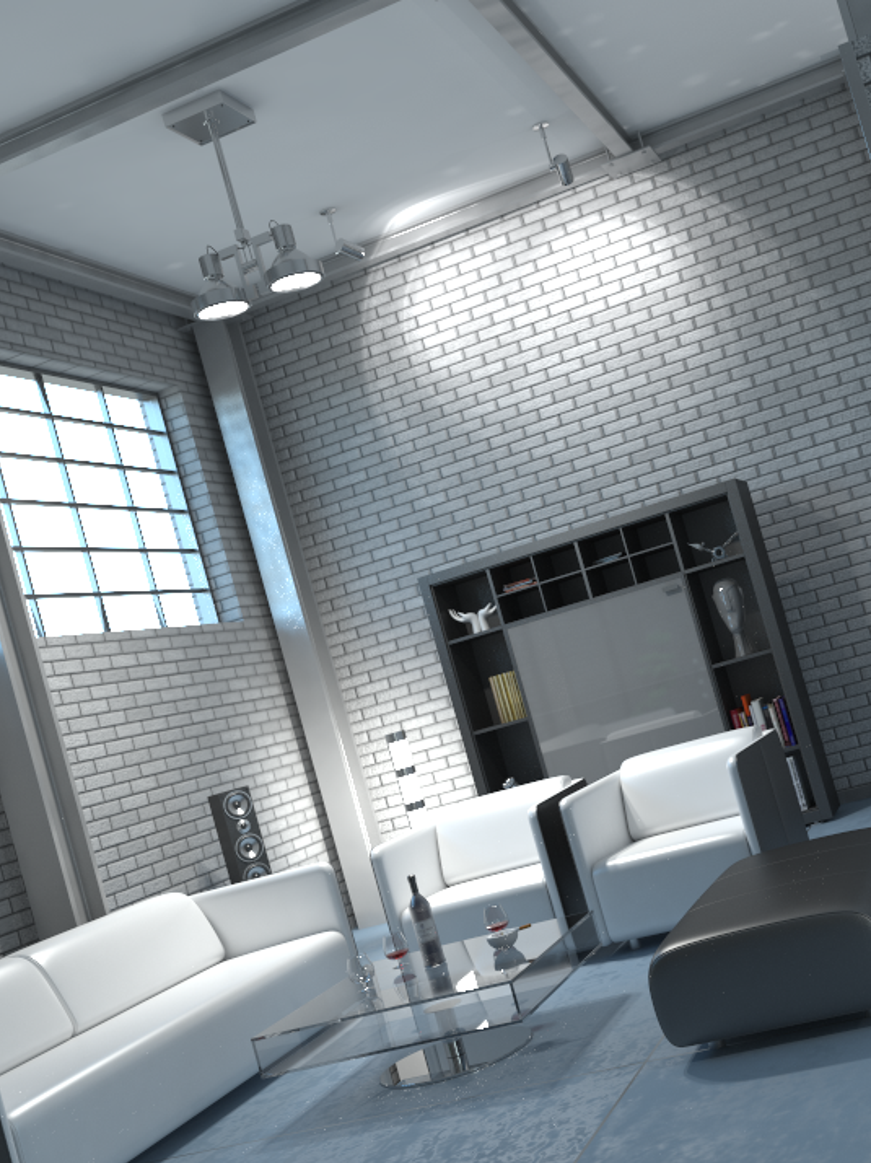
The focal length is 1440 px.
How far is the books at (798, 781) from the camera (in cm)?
790.9
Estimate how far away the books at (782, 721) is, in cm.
792.6
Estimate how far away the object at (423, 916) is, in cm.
492.6
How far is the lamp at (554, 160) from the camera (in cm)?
772.4
